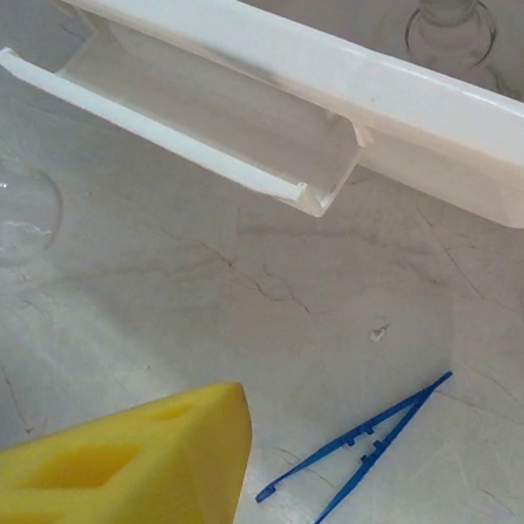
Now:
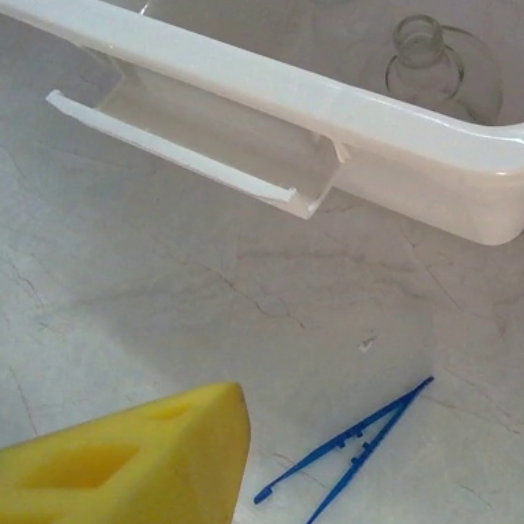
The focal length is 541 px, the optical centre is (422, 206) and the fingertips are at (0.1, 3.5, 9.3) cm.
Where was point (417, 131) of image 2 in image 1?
[459, 113]
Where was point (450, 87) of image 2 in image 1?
[480, 50]
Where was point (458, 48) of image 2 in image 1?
[491, 4]
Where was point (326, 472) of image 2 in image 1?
[334, 470]
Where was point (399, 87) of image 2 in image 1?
[421, 47]
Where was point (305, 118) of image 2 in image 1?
[321, 95]
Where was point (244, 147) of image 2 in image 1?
[243, 125]
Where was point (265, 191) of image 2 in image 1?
[270, 186]
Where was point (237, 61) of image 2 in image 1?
[235, 16]
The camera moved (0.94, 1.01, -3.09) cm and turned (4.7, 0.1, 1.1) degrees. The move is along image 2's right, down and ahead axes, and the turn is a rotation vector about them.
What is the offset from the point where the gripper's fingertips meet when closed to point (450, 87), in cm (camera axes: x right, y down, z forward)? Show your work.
Match in image 1: (480, 50)
Lens distortion: small
Corrected for the turn = (480, 50) rotated by (-4.7, -0.1, -1.1) degrees = (475, 96)
Shift in x = 475 - 450 = 25 px
Pixels from centre = 475 - 422 = 53 px
Depth = (focal length * move right - pixels from centre * move ahead) / shift = (541 * 0.94 - 53 * (-3.09)) / 25 = (508.54 - (-163.77)) / 25 = 672.31 / 25 = 26.9 cm
Right of the camera = (x - centre x) * depth / focal length = (450 - 422) * 26.9 / 541 = 1.4 cm
Down from the camera = (y - centre y) * depth / focal length = (87 - 206) * 26.9 / 541 = -5.9 cm
From the fingertips = (right, down, depth) - fingertips = (1.4, -5.9, 26.9) - (0.1, 3.5, 9.3) = (1.3, -9.4, 17.6) cm
If I closed now, would that point be between the fingertips? no
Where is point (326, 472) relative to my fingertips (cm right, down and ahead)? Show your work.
Match in image 1: (334, 470)
Lens distortion: small
Corrected for the turn = (334, 470) rotated by (-4.7, -0.1, -1.1) degrees = (335, 529)
Shift in y = 529 - 472 = 57 px
Pixels from centre = 529 - 206 = 323 px
Depth = (focal length * move down - pixels from centre * move ahead) / shift = (541 * 1.01 - 323 * (-3.09)) / 57 = (546.41 - (-998.07)) / 57 = 1544.48 / 57 = 27.1 cm
Right of the camera: about -4.9 cm
Down from the camera: about 13.4 cm
From the fingertips = (right, down, depth) - fingertips = (-4.9, 13.4, 27.1) - (0.1, 3.5, 9.3) = (-5.0, 9.9, 17.8) cm
If I closed now, would that point be between the fingertips? no
